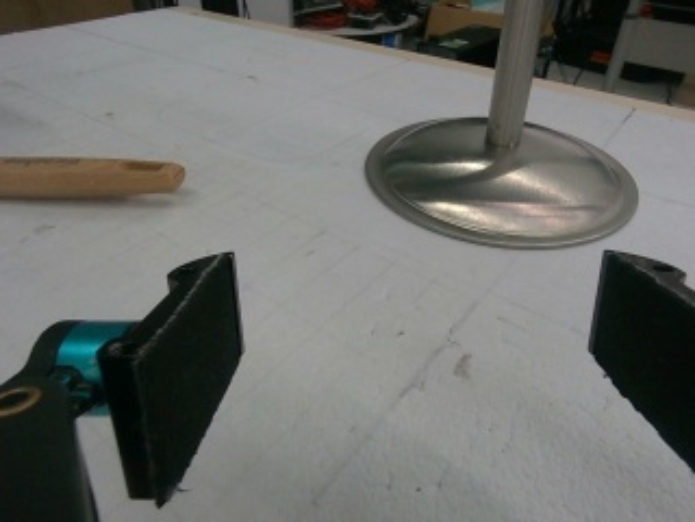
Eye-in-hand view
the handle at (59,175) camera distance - 23.3 cm.
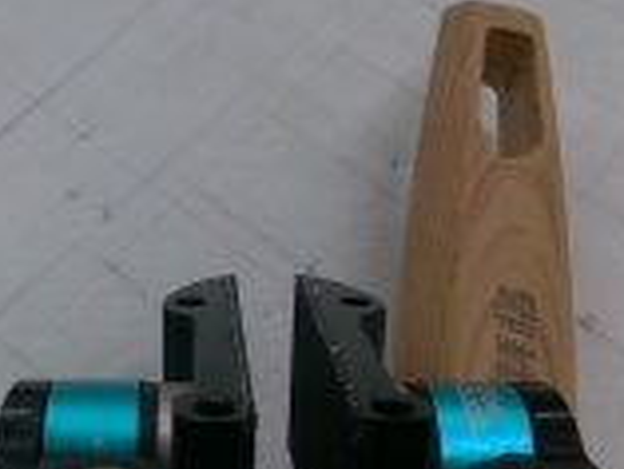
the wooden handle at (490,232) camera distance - 10.0 cm.
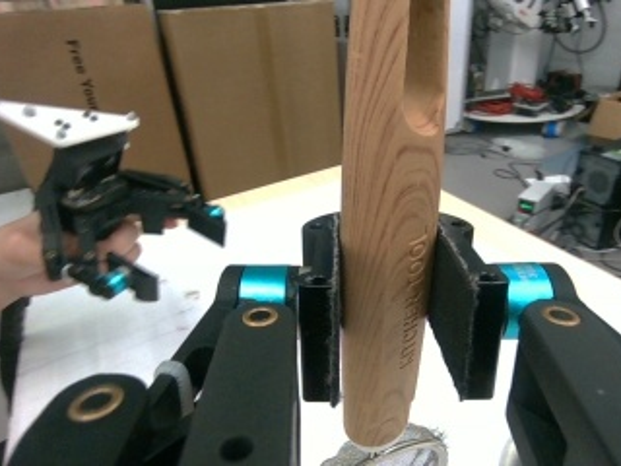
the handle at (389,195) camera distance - 8.6 cm.
